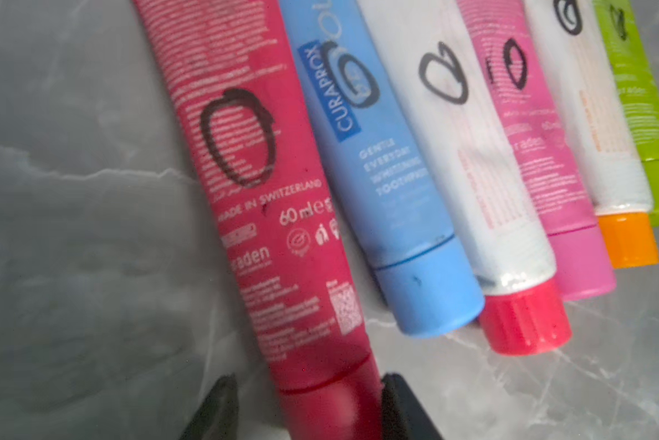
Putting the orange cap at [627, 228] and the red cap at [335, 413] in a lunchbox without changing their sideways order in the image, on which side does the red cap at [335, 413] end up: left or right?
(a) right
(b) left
(b) left
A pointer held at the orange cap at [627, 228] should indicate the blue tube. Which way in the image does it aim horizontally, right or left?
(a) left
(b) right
(a) left
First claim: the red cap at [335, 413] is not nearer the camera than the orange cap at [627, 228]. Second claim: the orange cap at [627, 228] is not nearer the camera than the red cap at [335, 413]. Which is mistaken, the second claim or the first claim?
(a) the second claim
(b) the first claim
(b) the first claim
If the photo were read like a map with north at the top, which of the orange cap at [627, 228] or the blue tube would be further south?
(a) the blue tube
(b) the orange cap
(b) the orange cap
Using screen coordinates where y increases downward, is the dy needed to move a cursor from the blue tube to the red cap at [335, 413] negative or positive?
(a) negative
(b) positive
(b) positive
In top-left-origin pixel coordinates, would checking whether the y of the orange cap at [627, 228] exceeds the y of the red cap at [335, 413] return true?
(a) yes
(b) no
(b) no
